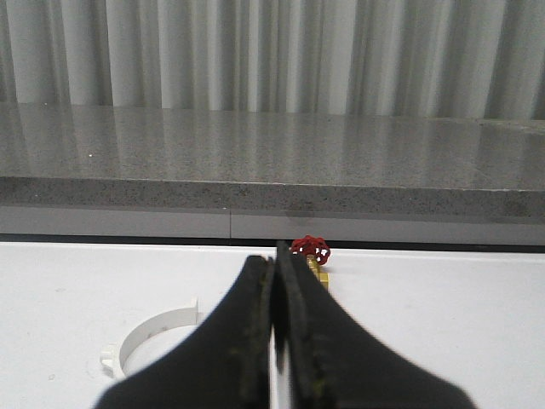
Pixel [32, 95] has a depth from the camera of 110.5 cm.
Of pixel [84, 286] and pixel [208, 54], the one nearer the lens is pixel [84, 286].
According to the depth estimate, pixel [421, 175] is 60.3 cm from the camera.
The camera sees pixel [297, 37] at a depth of 102.7 cm.
